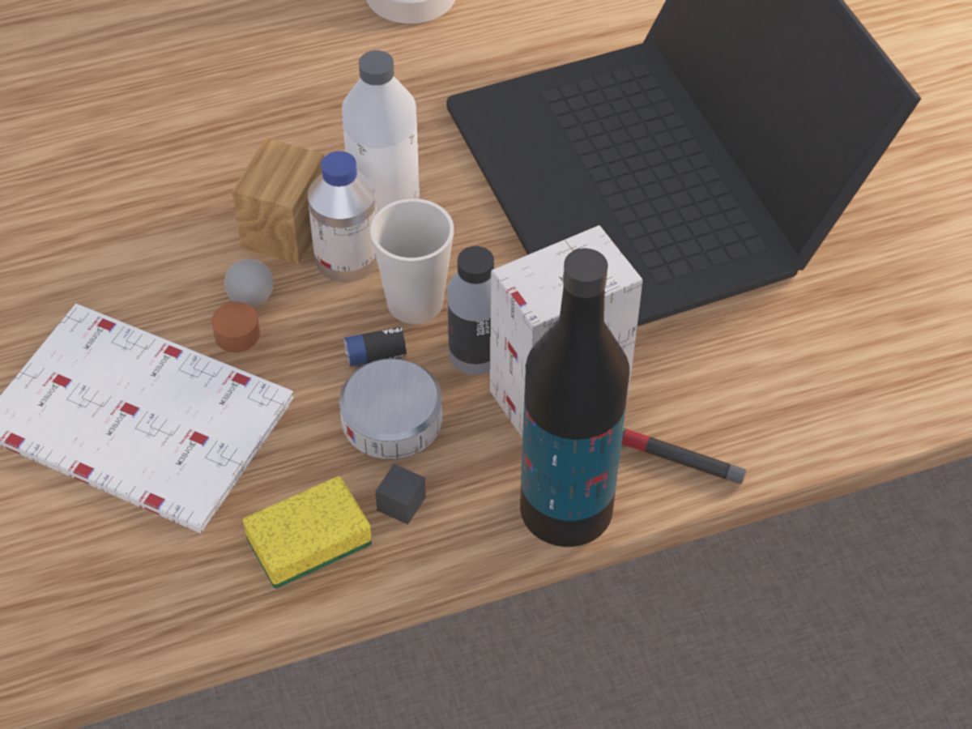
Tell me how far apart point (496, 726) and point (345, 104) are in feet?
3.00

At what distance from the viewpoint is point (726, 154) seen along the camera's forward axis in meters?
1.60

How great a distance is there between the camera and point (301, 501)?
1.35 m

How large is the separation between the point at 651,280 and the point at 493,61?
32.9 cm

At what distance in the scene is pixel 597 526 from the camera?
134.6 centimetres

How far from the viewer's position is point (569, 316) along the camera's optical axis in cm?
116.5

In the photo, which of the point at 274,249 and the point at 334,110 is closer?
the point at 274,249

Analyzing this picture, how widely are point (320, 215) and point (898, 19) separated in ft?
2.20

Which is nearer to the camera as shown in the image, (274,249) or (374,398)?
(374,398)

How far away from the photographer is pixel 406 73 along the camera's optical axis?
1690 millimetres

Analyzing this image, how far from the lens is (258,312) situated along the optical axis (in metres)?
1.50

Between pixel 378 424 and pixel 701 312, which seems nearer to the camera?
pixel 378 424

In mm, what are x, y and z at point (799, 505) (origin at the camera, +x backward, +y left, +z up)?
(-1408, -260, -117)

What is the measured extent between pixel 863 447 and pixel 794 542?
0.85 metres

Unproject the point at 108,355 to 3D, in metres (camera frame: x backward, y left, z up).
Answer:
(-1.460, 0.325, 0.007)

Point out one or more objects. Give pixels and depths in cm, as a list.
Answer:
- bottle (382, 130): 146.5 cm
- can (391, 408): 139.5 cm

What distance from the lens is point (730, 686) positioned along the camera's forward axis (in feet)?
6.95

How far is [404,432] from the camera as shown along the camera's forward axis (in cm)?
138.1
